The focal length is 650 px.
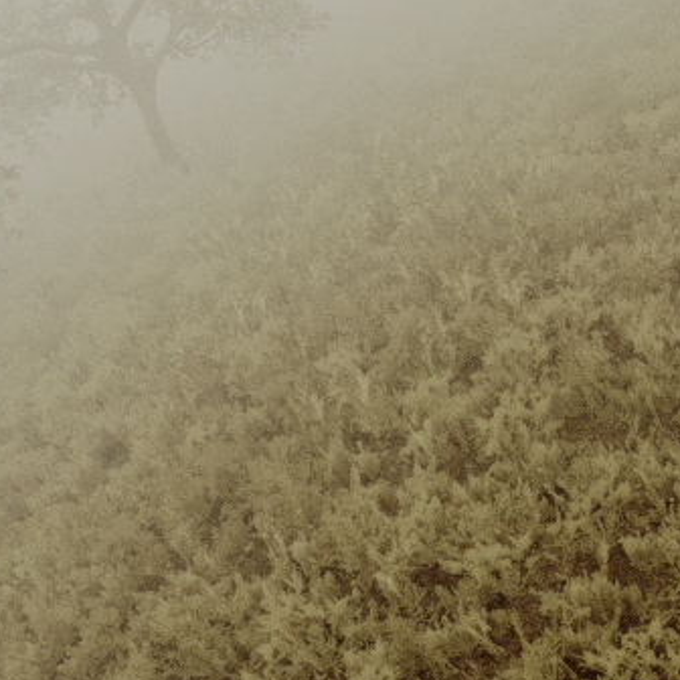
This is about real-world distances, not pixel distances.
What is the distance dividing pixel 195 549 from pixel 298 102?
47.3 feet

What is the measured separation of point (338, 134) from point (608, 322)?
886 centimetres

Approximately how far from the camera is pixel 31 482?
7.55 metres

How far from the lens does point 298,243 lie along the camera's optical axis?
904 cm

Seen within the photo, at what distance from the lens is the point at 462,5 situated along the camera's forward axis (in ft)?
64.7

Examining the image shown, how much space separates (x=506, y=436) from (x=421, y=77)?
447 inches

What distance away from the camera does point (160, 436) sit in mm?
7048

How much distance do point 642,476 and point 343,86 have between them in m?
15.4

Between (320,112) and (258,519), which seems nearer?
(258,519)

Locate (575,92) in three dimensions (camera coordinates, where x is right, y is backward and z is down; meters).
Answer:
(3.66, -9.32, -3.85)

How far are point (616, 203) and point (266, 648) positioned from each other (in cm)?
543

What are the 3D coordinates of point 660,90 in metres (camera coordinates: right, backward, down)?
(4.81, -8.85, -3.75)

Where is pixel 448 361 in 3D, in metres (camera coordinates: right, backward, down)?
(1.07, -6.19, 0.18)

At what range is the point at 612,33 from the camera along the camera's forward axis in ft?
37.6

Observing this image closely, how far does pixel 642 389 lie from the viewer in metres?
4.77

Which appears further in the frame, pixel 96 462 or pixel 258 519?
pixel 96 462

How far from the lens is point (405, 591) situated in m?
4.39

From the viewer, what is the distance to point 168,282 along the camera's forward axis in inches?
405

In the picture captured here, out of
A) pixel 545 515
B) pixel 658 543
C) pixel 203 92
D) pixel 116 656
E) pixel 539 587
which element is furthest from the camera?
pixel 203 92

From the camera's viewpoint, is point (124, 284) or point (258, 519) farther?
point (124, 284)

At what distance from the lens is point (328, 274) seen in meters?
7.73

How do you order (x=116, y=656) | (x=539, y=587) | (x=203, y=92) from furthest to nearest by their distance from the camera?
(x=203, y=92) → (x=116, y=656) → (x=539, y=587)

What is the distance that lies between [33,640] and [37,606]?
54 centimetres
